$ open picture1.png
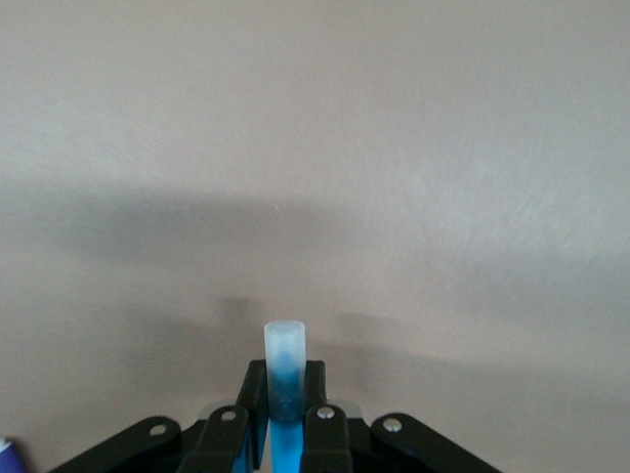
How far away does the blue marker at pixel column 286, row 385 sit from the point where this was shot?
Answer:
14.6 centimetres.
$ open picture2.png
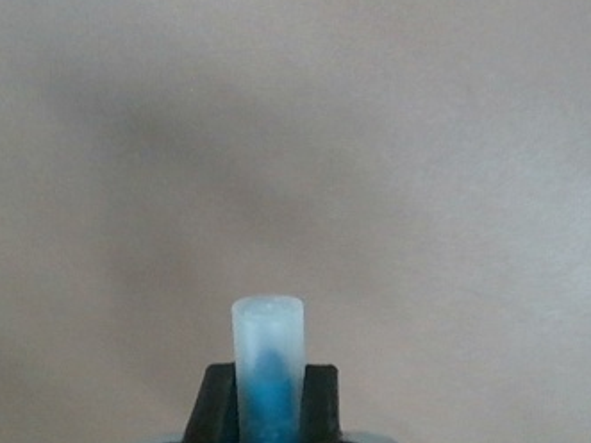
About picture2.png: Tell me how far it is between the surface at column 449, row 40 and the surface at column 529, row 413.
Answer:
19.2 centimetres.
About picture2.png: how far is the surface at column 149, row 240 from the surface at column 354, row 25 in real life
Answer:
15.5 centimetres.
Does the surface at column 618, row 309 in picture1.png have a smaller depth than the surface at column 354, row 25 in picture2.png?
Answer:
Yes.
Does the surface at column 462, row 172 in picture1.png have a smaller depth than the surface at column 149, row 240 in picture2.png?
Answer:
Yes.
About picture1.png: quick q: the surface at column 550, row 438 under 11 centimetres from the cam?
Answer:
No.
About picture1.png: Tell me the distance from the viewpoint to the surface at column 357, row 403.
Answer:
20.6 centimetres.
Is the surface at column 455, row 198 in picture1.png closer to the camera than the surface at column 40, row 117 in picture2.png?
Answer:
Yes.
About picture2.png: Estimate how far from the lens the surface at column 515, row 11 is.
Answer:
33.4 centimetres.
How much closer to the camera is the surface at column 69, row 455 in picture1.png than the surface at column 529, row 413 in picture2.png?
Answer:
13.8 centimetres.
